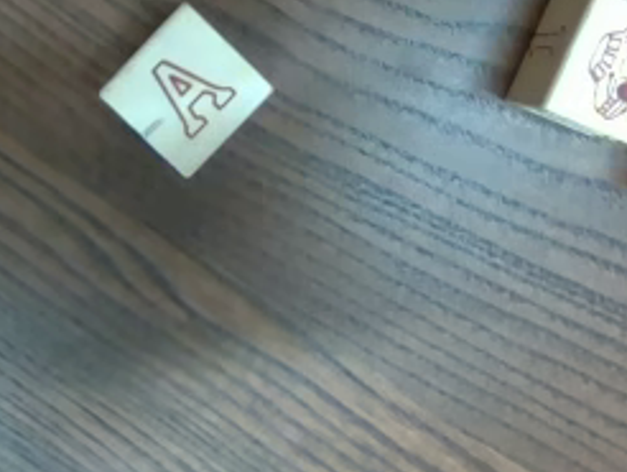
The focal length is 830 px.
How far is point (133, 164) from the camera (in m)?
0.23
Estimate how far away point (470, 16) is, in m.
0.22
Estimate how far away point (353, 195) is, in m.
0.23
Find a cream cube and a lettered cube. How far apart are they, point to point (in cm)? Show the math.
Cream cube: pixel (184, 93), depth ≈ 19.3 cm
Lettered cube: pixel (610, 59), depth ≈ 19.2 cm
Gap in the image plane ≈ 10.0 cm
Depth gap = 19.3 − 19.2 = 0.1 cm
Distance = √(gap in the image plane² + depth gap²) = √(10.0² + 0.1²) = 10.0 cm
